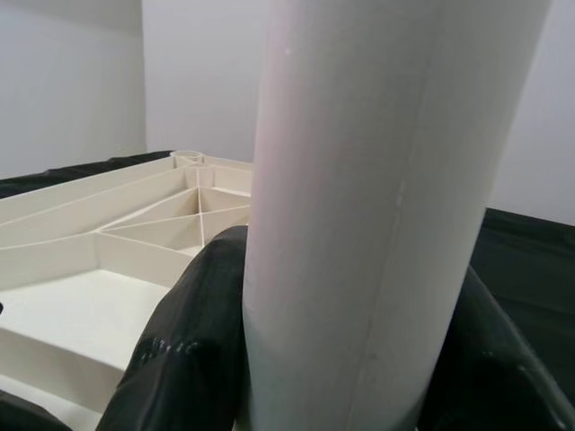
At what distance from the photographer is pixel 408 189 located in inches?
2.03

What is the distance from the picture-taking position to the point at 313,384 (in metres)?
0.055

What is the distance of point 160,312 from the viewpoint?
0.201ft

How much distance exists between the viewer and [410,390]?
0.186ft

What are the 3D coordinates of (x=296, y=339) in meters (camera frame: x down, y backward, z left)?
(0.019, -0.054, -0.001)

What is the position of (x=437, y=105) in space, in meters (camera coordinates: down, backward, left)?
(-0.014, -0.049, -0.020)

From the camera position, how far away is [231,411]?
0.199 feet

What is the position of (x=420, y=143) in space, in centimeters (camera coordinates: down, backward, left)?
(-0.9, -5.0, -1.8)

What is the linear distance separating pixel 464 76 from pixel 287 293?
0.038 metres

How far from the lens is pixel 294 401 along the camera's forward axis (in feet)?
0.186

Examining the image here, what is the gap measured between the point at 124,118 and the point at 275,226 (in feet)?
2.886

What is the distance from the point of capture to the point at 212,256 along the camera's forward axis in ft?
0.227

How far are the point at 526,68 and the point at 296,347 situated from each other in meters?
0.053

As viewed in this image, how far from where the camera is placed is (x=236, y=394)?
0.199 feet

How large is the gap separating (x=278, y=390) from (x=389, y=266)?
26 millimetres

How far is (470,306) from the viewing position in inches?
2.35
